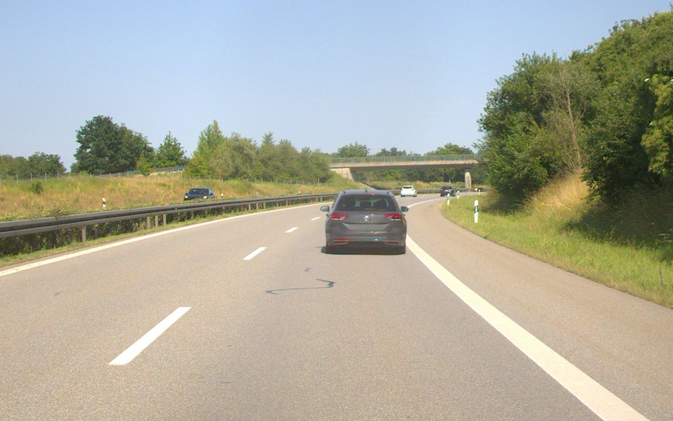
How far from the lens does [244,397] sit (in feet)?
35.5

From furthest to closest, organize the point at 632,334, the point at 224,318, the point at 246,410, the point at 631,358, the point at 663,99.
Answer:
the point at 663,99 > the point at 224,318 > the point at 632,334 > the point at 631,358 > the point at 246,410

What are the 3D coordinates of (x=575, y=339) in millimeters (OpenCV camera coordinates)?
(2373, 1269, 15185)

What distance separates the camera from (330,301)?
1955 centimetres

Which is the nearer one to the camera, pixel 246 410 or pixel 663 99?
pixel 246 410

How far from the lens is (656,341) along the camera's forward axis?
15.1 m

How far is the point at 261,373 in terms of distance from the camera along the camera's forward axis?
12.2m

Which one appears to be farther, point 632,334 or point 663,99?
point 663,99

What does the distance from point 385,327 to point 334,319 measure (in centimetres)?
108

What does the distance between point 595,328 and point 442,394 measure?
5.64 meters

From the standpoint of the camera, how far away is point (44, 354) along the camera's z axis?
13214 millimetres

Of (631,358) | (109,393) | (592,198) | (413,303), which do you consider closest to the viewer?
(109,393)

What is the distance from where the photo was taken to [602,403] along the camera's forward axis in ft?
35.3

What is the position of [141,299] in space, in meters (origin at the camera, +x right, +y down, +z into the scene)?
(-2.45, 1.11, 19.18)

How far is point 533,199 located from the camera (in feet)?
254

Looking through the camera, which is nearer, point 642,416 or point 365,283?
point 642,416

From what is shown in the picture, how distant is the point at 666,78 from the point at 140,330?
2412cm

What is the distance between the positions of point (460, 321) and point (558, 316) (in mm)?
1370

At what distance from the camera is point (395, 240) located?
31.2 m

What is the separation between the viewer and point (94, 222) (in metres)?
40.6

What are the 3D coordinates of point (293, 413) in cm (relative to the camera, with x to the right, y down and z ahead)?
(-28, 133, 1015)

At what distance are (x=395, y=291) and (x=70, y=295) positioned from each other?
459cm

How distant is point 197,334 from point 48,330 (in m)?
1.56
